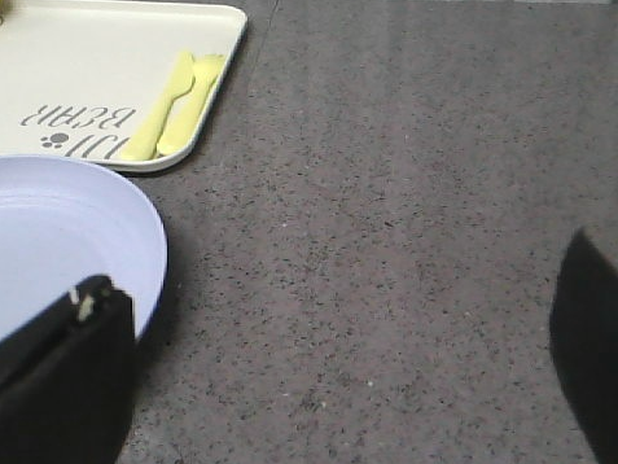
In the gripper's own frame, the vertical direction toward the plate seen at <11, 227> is down.
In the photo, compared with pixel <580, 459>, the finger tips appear higher.
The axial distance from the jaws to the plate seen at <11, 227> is 26.2 cm.
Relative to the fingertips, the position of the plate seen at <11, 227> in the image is higher.
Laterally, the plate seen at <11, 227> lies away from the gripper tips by 20.3 cm left.
